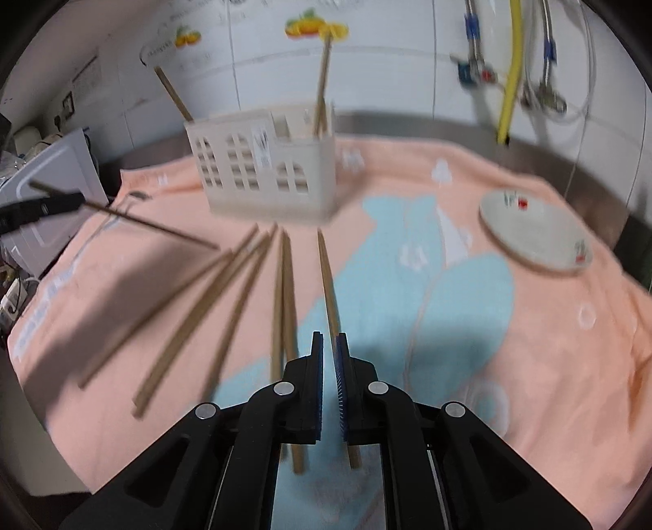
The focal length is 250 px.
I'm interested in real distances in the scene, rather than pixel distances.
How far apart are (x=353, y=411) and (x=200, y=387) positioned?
144 millimetres

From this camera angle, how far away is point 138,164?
432 mm

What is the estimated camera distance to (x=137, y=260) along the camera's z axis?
0.909 feet

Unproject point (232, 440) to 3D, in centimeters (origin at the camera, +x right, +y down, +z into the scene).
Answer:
(-2.8, 5.0, 6.2)

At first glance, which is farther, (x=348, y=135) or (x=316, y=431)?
(x=348, y=135)

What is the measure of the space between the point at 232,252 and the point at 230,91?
31.7cm

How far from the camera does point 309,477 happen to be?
11.6cm

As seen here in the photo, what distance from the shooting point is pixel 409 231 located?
285mm

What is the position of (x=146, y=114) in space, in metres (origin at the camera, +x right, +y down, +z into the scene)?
(-0.399, -0.365, 0.363)

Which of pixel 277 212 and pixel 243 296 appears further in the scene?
pixel 277 212

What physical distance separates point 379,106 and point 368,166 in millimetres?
106

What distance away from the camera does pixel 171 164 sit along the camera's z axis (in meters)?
0.421

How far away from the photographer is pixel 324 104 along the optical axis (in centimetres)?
22.9

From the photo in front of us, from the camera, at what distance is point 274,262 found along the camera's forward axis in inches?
10.10

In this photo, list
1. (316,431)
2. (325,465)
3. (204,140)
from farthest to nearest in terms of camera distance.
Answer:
(204,140)
(325,465)
(316,431)

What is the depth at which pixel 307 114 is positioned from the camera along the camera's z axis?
25.2 centimetres

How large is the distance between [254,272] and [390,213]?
7.52 inches
